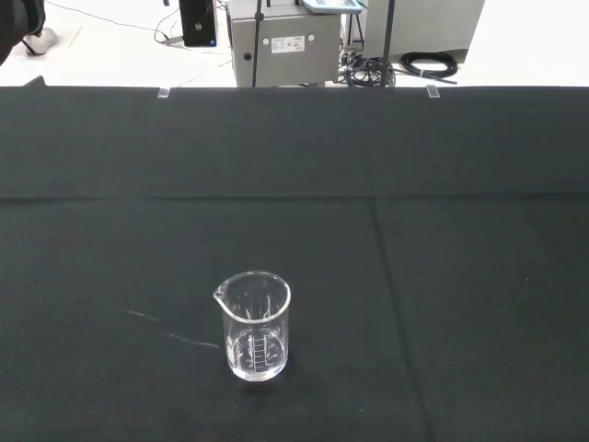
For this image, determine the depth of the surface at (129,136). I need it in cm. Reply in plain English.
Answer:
Along the camera's viewing axis, the surface at (129,136) is 91.9 cm out.
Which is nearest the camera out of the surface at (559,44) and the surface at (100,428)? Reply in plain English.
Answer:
Of the surface at (559,44) and the surface at (100,428), nearest the camera position is the surface at (100,428).
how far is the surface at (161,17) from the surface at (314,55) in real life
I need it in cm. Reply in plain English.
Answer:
The direct distance between the surface at (314,55) and the surface at (161,17) works out to 145.1 cm.
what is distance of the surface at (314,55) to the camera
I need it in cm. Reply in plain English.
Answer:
The z-distance from the camera to the surface at (314,55) is 240.4 cm.
